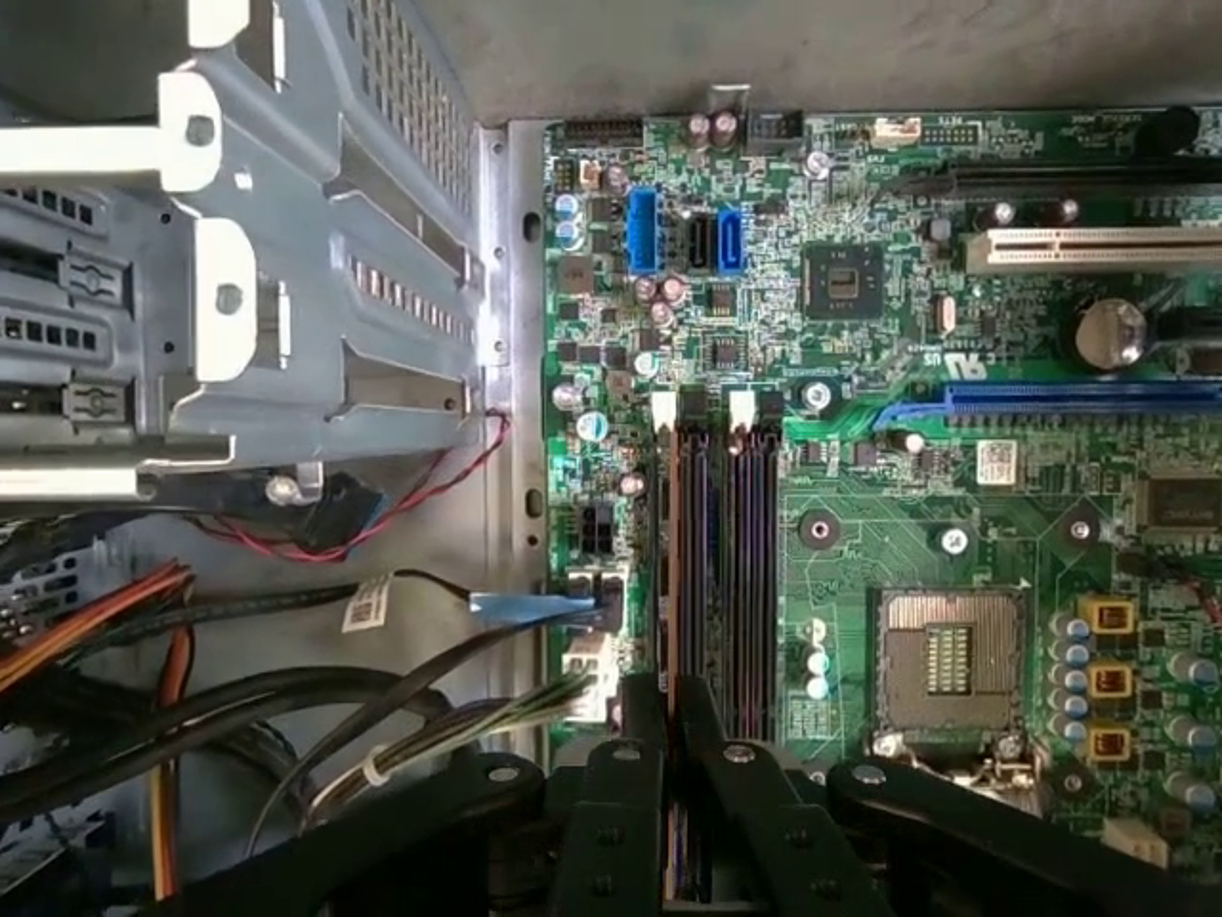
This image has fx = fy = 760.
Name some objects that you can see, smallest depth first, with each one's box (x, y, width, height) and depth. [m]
- metal drive cage: [0, 0, 485, 499]; 0.100 m
- black cable: [0, 684, 370, 139]; 0.151 m
- orange cable: [0, 562, 191, 130]; 0.177 m
- red wire: [200, 415, 310, 149]; 0.180 m
- orange cable: [149, 627, 46, 275]; 0.184 m
- black cable: [246, 609, 355, 247]; 0.188 m
- black cable: [4, 667, 292, 93]; 0.195 m
- black cable: [0, 667, 397, 141]; 0.205 m
- black cable: [17, 695, 298, 115]; 0.209 m
- green motherboard: [542, 109, 680, 772]; 0.218 m
- black cable: [69, 569, 403, 94]; 0.222 m

